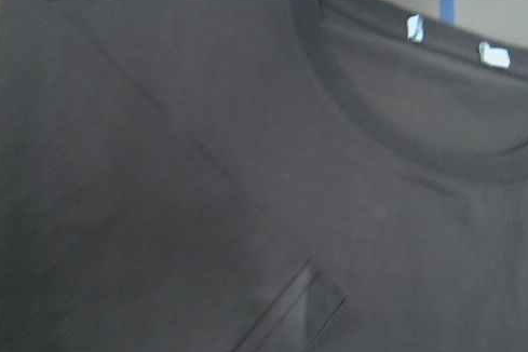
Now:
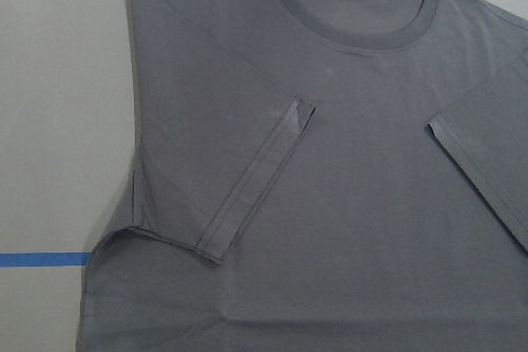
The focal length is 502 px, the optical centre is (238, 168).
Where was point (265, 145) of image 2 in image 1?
out of view
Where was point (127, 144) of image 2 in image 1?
out of view
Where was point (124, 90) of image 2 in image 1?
out of view
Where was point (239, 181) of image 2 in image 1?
out of view
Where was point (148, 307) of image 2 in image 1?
out of view
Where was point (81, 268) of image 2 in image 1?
out of view
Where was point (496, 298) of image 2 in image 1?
out of view
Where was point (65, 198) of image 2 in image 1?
out of view
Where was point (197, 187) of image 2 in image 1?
out of view
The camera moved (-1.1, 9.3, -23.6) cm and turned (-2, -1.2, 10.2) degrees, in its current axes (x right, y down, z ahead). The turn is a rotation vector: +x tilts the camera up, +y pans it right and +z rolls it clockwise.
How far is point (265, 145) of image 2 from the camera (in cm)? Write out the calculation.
Match in image 1: out of view, so can't triangulate
Estimated depth ≈ 44.0 cm
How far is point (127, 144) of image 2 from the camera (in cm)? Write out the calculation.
Match in image 1: out of view, so can't triangulate
Estimated depth ≈ 41.8 cm
